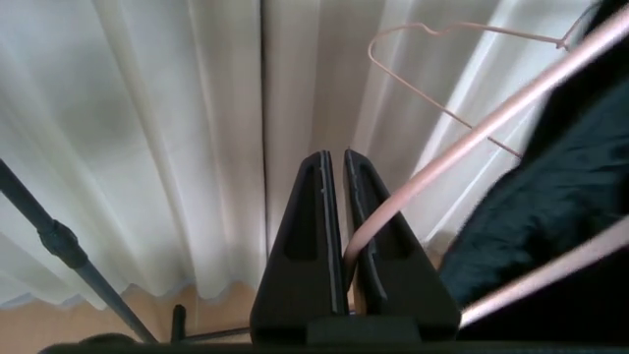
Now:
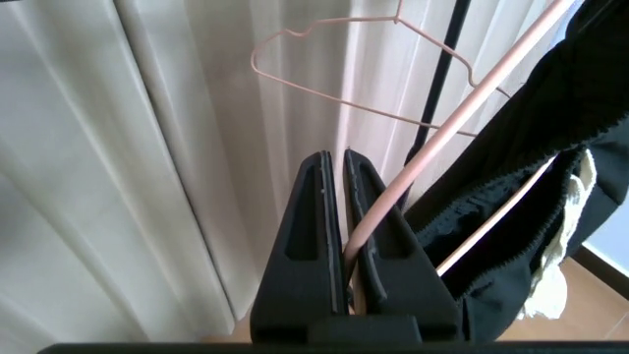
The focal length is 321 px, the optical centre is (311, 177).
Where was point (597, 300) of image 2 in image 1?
out of view
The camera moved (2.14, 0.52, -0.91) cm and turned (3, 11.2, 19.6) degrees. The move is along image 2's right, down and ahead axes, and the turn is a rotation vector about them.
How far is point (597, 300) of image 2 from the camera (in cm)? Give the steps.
Same point in image 1: out of view, so can't triangulate
Estimated depth: about 128.3 cm
